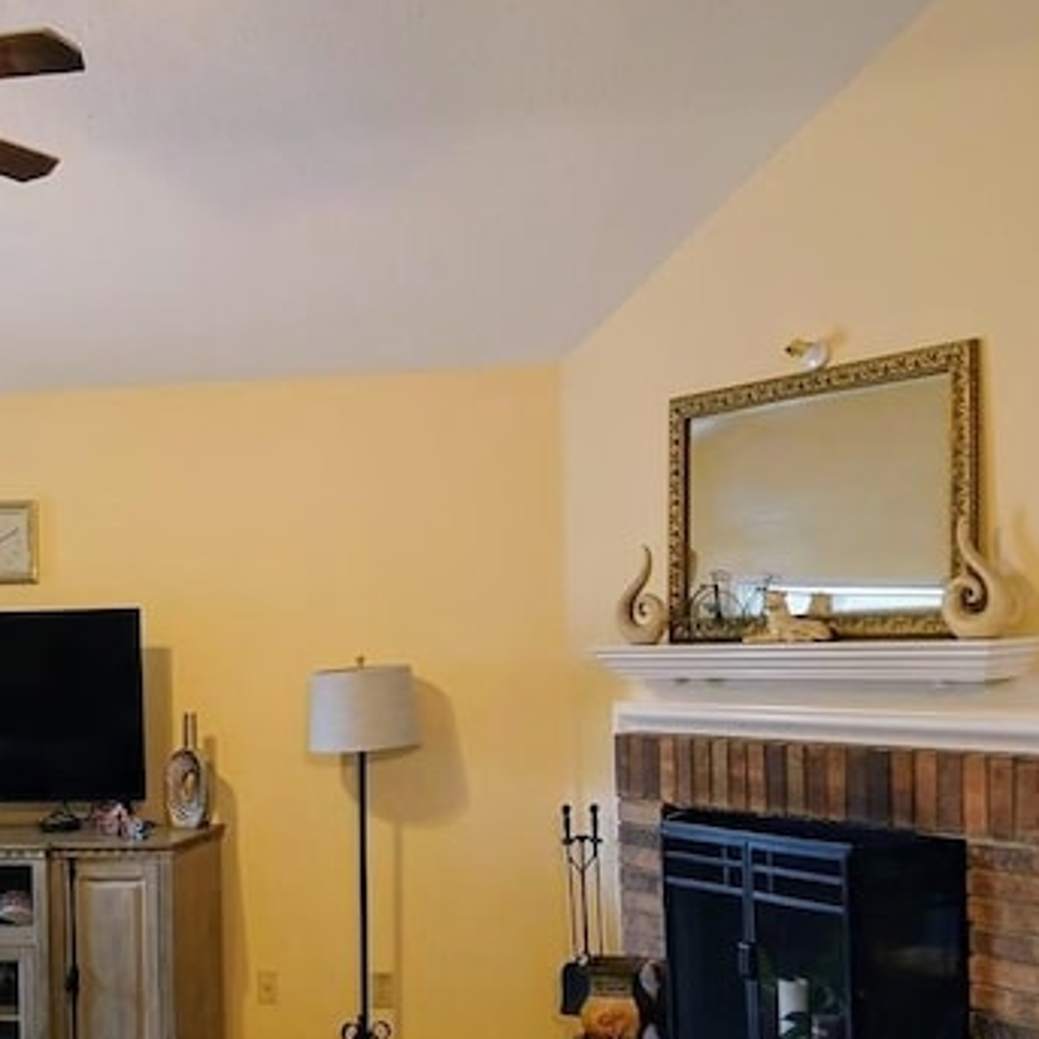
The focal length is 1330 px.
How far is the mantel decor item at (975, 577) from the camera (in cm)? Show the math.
Opposite edges: (970, 524), (951, 633)
True span: about 26.3 cm
Apparent span = sqrt((970 - 951)^2 + (633 - 524)^2) = 111 px
Distance from the camera = focal length * true span / apparent span = 1330 * 26.3 / 111 = 315.1 cm
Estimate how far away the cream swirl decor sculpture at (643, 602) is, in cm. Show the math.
Opposite edges: (642, 546), (642, 644)
True span: about 29.3 cm
Apparent span = 644 - 546 = 98 px
Distance from the camera = focal length * true span / apparent span = 1330 * 29.3 / 98 = 397.6 cm
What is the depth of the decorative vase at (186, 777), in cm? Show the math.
Opposite edges: (186, 712), (186, 829)
True span: about 40.1 cm
Apparent span = 829 - 712 = 117 px
Distance from the camera = focal length * true span / apparent span = 1330 * 40.1 / 117 = 455.8 cm
